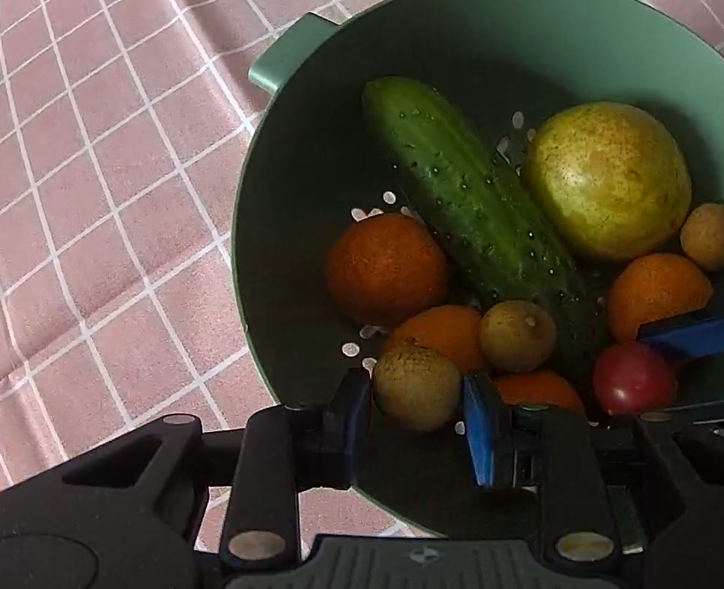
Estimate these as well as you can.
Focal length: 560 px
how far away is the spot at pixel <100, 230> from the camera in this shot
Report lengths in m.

0.251m

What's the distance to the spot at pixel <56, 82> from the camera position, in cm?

27.8cm

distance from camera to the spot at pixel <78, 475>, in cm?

7.8cm

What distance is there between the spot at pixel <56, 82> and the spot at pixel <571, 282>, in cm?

29.7cm

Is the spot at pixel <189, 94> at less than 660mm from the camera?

yes

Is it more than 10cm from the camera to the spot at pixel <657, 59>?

yes

